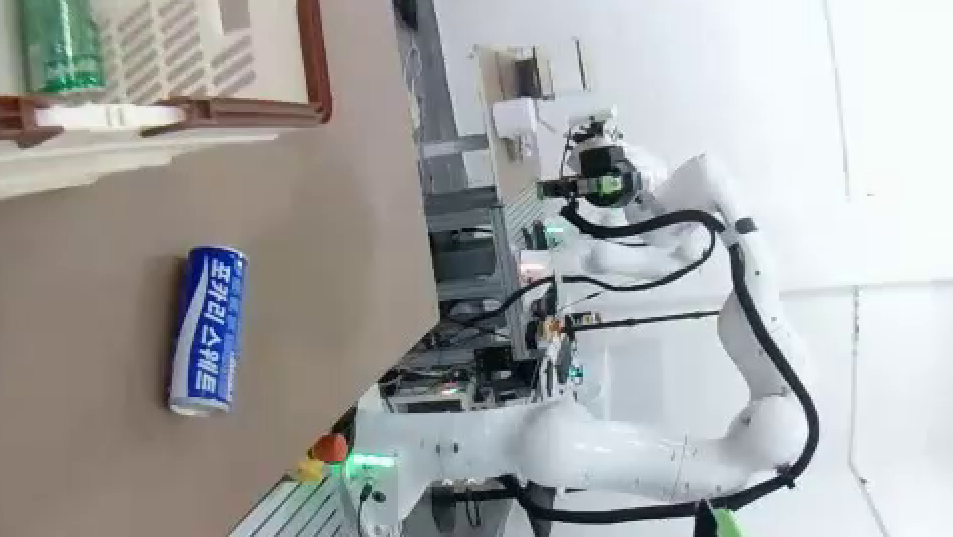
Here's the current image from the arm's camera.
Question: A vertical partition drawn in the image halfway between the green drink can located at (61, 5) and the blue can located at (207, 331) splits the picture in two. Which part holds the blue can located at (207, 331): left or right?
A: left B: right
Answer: B

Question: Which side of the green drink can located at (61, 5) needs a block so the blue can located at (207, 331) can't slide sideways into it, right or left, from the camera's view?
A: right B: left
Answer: A

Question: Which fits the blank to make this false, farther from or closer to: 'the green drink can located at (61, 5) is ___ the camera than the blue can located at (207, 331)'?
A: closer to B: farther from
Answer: B

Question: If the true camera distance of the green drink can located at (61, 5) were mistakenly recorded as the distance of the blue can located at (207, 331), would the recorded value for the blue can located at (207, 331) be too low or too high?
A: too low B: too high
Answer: A

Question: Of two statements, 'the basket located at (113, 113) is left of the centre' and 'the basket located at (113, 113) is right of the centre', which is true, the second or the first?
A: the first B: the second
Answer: A

